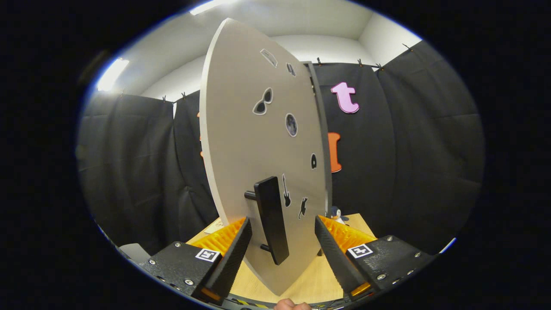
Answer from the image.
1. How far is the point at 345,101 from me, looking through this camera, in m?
Roughly 0.871 metres from the viewpoint.
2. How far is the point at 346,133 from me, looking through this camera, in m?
Roughly 0.898 metres from the viewpoint.
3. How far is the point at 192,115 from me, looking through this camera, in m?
Roughly 0.955 metres from the viewpoint.
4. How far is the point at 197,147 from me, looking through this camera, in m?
Roughly 0.964 metres from the viewpoint.
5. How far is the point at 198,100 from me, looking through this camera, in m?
Roughly 0.934 metres from the viewpoint.
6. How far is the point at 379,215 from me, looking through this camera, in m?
Roughly 0.882 metres from the viewpoint.
